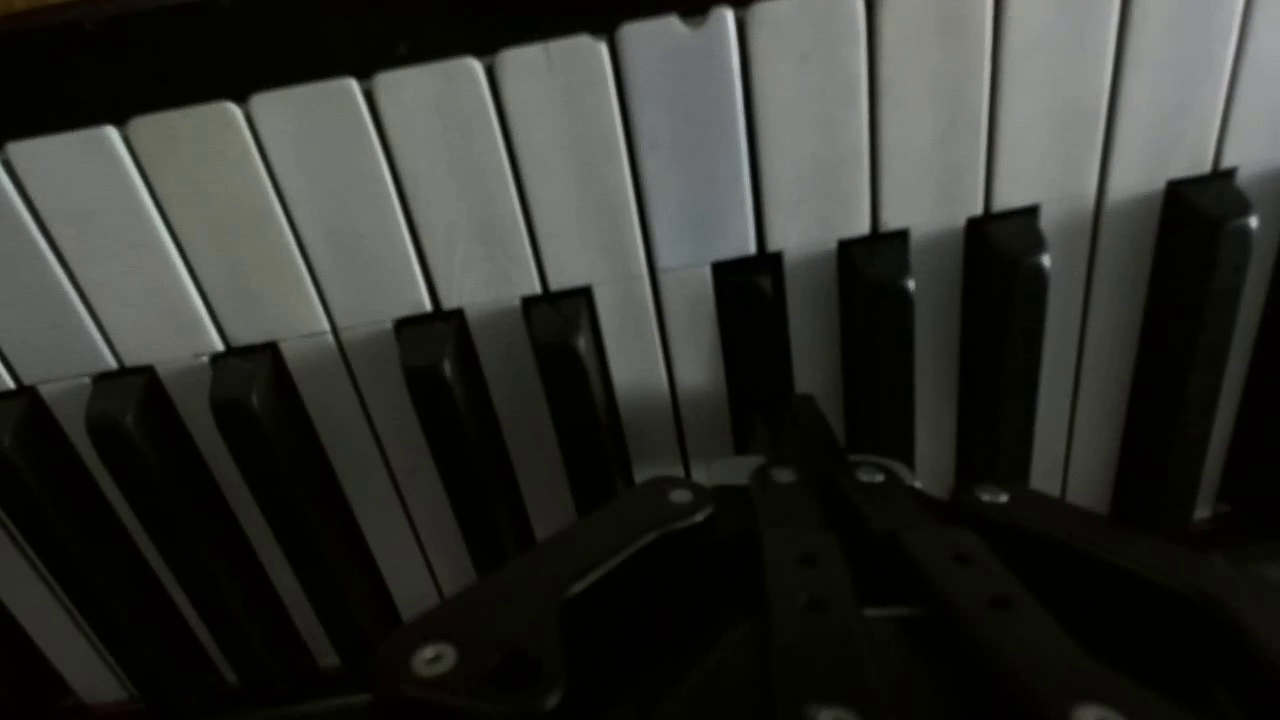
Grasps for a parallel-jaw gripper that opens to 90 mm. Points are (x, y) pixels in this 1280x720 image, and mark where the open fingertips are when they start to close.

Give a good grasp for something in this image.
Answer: [[393, 455], [545, 431]]

